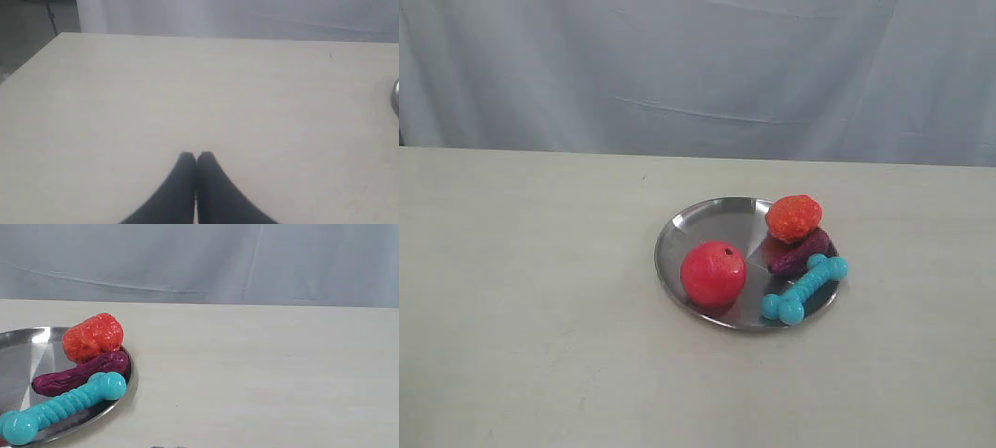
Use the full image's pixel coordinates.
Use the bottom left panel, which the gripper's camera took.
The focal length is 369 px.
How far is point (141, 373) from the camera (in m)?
0.489
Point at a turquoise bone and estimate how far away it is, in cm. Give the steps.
Position in the image: (60, 408)
Edge pixels: (0, 435), (125, 381)
Apparent size = √((125 − 0)² + (435 − 381)²) = 136 px
True size ≈ 13.8 cm
Distance from the camera = focal length × true size ÷ apparent size = 369 × 13.8 ÷ 136 = 37.4 cm
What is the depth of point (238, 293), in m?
0.937
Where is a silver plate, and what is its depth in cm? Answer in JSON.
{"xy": [20, 341], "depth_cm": 54.9}
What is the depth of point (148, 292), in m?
0.972
